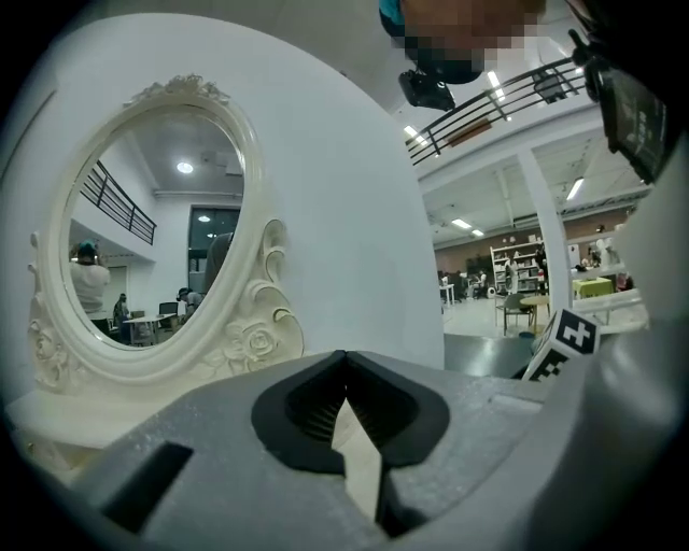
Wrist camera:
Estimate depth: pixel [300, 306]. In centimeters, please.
About 35.7 centimeters.
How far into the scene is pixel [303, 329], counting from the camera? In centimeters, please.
About 35.2 centimeters.
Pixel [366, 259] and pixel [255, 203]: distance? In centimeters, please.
About 32.6 centimeters.
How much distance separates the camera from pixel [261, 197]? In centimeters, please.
About 28.9 centimeters.
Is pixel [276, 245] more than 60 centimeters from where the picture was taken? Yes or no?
No.
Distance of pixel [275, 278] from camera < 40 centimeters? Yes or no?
Yes.
